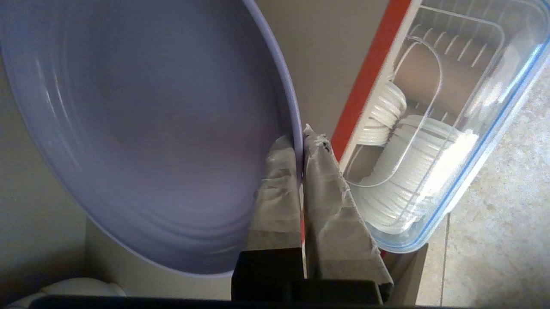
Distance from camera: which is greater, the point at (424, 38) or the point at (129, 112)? That's the point at (424, 38).
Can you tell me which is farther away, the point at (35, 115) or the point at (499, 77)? That's the point at (499, 77).
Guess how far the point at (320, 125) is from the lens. Close to 0.151 meters.
